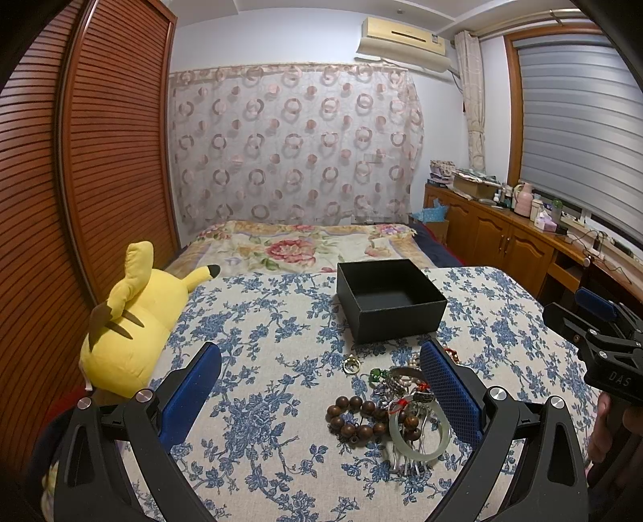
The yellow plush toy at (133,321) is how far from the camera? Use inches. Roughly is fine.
Roughly 18 inches.
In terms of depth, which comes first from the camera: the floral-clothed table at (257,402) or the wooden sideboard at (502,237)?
The floral-clothed table is nearer.
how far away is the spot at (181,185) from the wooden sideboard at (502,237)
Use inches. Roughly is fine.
My estimate is 102 inches.
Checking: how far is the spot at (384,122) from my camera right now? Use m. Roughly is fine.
Somewhere near 1.86 meters.
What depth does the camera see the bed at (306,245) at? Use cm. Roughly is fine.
Looks like 131 centimeters.
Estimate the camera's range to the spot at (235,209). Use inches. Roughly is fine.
I'd say 82 inches.
